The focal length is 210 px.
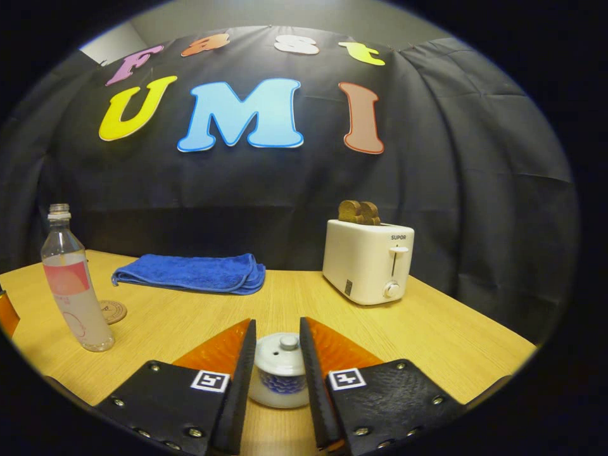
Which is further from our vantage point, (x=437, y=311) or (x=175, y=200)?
(x=175, y=200)

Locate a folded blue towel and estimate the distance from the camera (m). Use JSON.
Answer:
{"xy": [192, 274], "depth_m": 0.381}

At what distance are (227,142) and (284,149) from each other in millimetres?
155

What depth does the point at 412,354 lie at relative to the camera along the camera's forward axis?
18.8cm

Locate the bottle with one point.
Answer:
(71, 291)

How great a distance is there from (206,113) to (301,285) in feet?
1.923

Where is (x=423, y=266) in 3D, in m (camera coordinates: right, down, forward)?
(0.385, 0.132, 0.556)

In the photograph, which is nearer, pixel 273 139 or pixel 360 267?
pixel 360 267

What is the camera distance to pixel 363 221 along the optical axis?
1.320 feet

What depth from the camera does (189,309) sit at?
0.277 metres

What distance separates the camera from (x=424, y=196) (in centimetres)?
55.7

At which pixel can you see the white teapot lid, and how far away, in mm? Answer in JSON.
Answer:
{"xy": [279, 351], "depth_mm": 120}

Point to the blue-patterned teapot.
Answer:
(279, 389)

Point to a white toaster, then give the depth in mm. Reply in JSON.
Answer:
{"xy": [369, 260], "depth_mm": 331}

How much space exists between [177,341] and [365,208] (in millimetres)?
426

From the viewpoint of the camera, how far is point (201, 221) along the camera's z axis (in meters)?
0.482

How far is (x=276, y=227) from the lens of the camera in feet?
1.704

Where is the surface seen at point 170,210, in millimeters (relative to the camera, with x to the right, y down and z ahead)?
(-358, -57, 459)

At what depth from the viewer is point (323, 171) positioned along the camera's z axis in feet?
1.721

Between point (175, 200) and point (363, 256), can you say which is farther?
point (175, 200)

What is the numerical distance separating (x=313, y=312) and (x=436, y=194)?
1.769ft

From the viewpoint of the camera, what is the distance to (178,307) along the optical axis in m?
0.275
